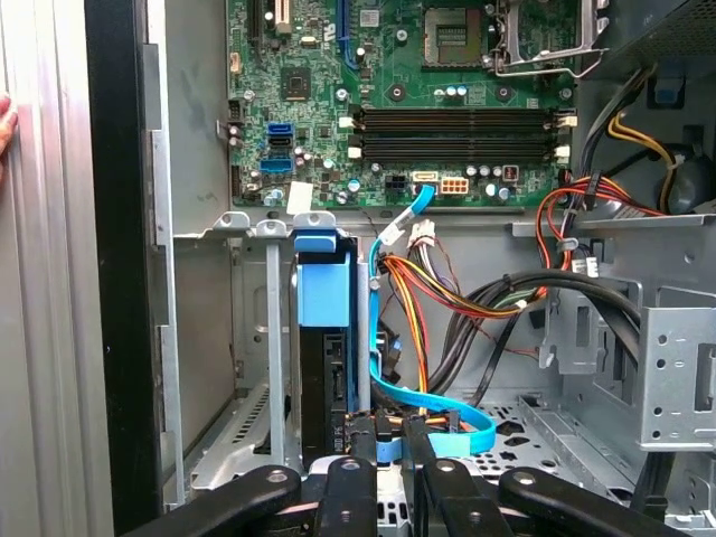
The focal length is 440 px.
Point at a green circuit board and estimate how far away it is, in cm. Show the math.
Position in the image: (302, 77)
Opposite edges: (229, 104), (571, 104)
Size in the image = 571 - 229 = 342 px
Real size ≈ 24.3 cm
Distance = focal length × real size / size in the image = 440 × 24.3 / 342 = 31.3 cm
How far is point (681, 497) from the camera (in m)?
0.203
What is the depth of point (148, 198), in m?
0.170
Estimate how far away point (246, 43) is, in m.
0.315
